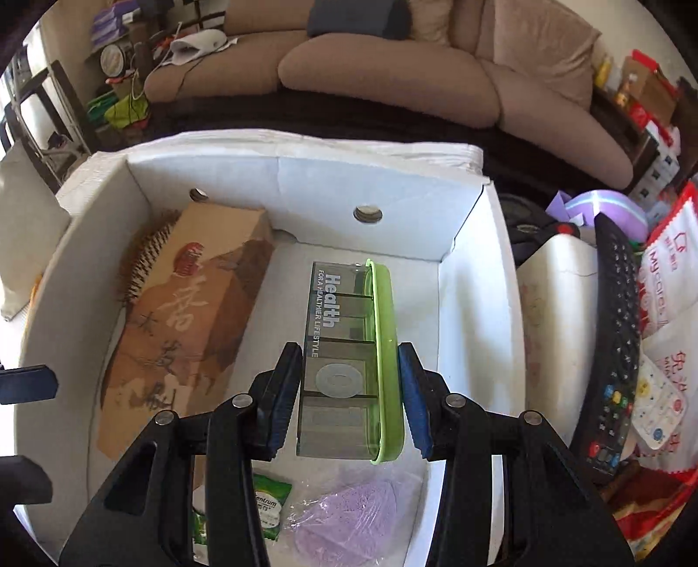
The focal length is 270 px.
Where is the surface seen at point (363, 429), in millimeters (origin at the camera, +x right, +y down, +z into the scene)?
(7, 58, 97)

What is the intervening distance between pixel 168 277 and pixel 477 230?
22.6 cm

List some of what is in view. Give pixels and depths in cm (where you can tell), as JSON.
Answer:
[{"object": "box", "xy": [475, 279]}, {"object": "pill case", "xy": [349, 362], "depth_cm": 11.5}]

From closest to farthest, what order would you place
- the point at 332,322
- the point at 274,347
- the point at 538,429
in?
the point at 538,429 → the point at 332,322 → the point at 274,347

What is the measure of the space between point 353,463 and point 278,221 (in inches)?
7.95

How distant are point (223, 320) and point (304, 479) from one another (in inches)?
5.17

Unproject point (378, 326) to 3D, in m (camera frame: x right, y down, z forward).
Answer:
(0.015, 0.020, 0.125)

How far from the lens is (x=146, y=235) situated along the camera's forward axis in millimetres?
203

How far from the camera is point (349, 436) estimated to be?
0.095 metres

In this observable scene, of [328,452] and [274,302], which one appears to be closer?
[328,452]

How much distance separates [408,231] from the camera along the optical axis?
0.204m

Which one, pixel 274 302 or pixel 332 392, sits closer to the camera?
pixel 332 392

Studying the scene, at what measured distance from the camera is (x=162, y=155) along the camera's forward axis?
16.5cm

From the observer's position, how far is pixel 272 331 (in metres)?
0.209

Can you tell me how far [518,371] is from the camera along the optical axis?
0.119 meters

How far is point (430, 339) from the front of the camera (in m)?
0.211

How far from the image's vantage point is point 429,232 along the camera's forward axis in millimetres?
201

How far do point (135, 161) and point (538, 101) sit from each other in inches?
35.27
